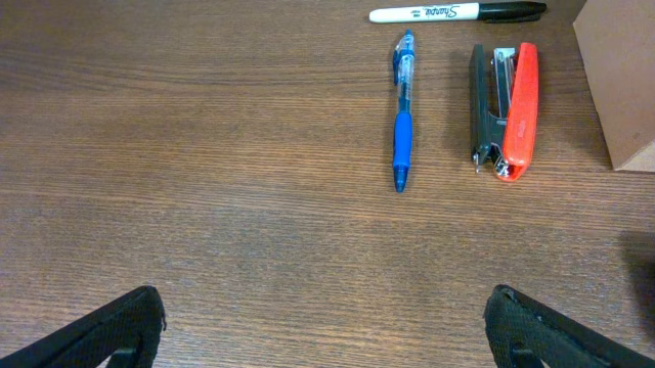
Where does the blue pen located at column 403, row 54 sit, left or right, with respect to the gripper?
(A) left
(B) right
B
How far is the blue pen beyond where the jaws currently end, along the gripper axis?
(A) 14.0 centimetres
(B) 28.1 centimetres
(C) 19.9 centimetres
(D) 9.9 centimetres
C
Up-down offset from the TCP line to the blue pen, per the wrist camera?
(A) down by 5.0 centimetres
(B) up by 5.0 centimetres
B
